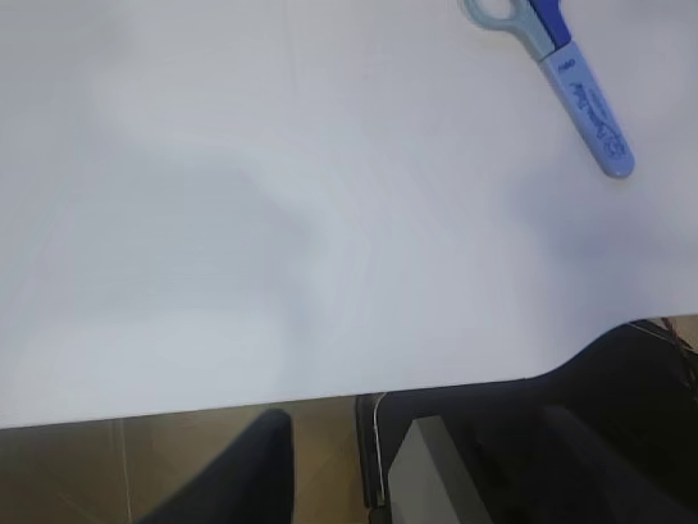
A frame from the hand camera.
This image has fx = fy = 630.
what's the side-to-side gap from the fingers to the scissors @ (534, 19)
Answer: 58 millimeters to the right
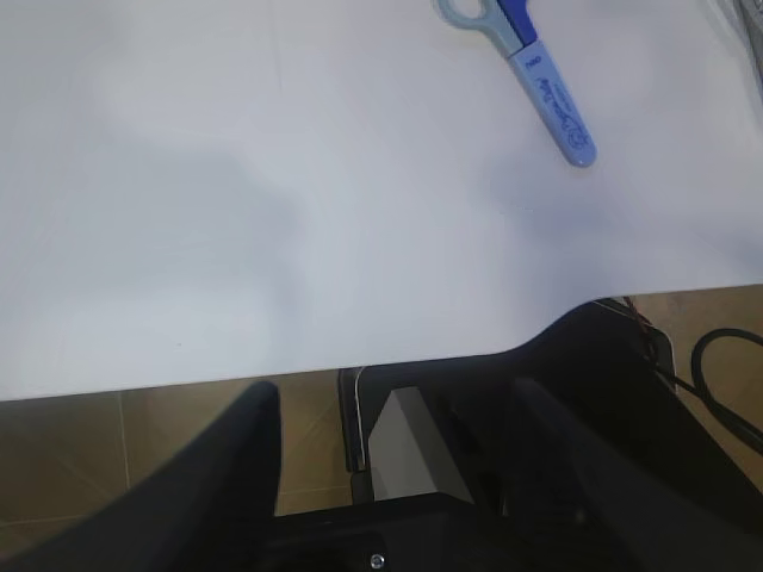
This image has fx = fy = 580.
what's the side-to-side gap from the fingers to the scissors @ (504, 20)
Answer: 58 millimeters to the right
